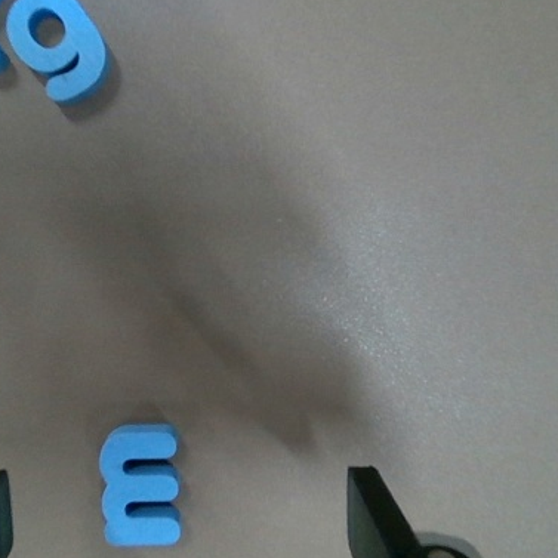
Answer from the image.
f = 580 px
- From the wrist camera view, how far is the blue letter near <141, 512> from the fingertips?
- 2.9 cm
